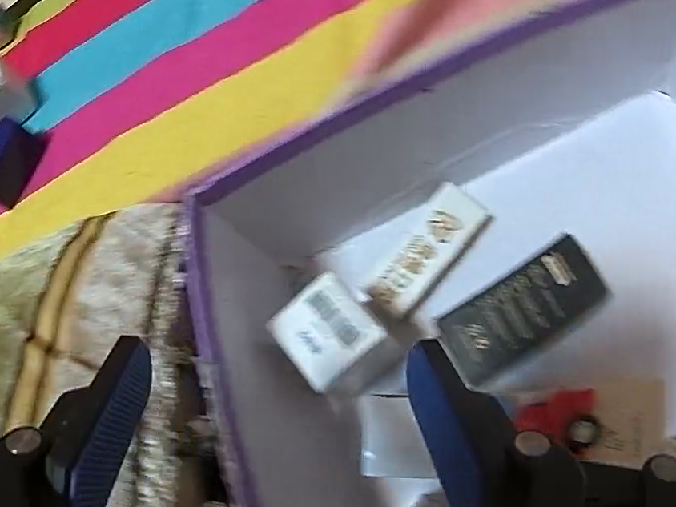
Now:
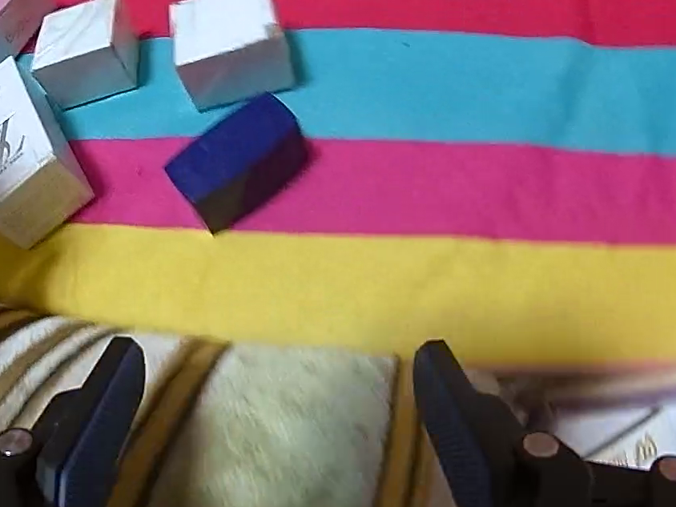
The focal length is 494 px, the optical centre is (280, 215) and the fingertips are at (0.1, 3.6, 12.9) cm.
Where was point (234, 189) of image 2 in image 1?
[10, 180]
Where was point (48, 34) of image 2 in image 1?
out of view
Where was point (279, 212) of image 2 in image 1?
[37, 178]
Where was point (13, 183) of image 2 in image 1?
out of view
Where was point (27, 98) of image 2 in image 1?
out of view
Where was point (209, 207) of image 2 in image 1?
[5, 197]
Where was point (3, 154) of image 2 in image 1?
out of view
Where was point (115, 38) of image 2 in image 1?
out of view
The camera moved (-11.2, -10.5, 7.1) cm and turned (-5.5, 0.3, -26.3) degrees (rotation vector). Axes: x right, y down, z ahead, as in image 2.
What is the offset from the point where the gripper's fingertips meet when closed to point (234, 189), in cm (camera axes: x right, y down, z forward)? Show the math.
Same point in image 1: (10, 180)
Lens distortion: too large to triangulate
Estimated depth ≈ 16.9 cm
Right of the camera = (x - centre x) · depth / focal length = (234 - 280) · 16.9 / 494 = -1.6 cm
Down from the camera = (y - centre y) · depth / focal length = (189 - 215) · 16.9 / 494 = -0.9 cm
Offset = (right, down, depth) - fingertips = (-1.6, -0.9, 16.9) - (0.1, 3.6, 12.9) = (-1.7, -4.5, 4.0) cm
Would the fingertips close on that exact spot? no
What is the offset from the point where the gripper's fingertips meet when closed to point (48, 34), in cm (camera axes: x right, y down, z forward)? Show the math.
Same point in image 1: out of view, so can't triangulate
Estimated depth ≈ 20.7 cm
Right of the camera ≈ -11.2 cm
Down from the camera ≈ -8.7 cm
Offset = (right, down, depth) - fingertips = (-11.2, -8.7, 20.7) - (0.1, 3.6, 12.9) = (-11.3, -12.3, 7.8) cm
Would the fingertips close on that exact spot? no
